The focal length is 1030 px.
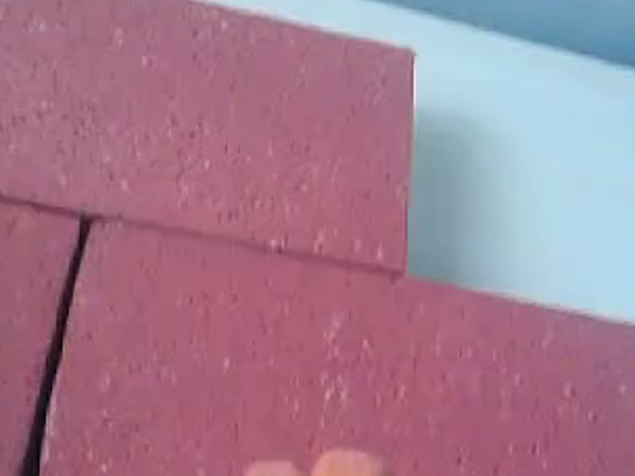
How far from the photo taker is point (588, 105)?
1.801ft

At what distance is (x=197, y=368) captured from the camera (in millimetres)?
372

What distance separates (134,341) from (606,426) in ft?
0.608

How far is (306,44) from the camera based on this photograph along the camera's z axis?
1.502 feet

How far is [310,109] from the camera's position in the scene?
441 millimetres

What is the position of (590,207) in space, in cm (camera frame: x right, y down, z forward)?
(13.6, -1.5, 51.6)

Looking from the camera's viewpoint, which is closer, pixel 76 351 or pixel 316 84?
pixel 76 351

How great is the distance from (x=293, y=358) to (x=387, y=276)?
0.179 feet

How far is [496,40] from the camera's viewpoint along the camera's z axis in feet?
1.827

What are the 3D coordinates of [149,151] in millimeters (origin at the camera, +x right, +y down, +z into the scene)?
(-67, -35, 412)

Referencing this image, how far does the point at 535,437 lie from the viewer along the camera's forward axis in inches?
15.41

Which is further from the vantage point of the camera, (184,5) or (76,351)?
(184,5)

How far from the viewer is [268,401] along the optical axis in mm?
372

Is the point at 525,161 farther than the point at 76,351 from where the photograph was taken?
Yes

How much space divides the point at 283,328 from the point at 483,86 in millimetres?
213

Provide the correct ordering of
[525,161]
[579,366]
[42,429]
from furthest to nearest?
[525,161] > [579,366] > [42,429]

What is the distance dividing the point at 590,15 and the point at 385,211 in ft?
0.672

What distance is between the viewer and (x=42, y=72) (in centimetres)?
41.8

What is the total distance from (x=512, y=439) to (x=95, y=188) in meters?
0.186

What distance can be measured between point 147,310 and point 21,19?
139 millimetres

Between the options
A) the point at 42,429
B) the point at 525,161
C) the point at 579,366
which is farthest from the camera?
the point at 525,161

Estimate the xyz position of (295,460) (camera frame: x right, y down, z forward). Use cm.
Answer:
(-0.8, 7.9, 36.5)

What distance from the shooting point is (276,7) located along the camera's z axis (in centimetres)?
53.4
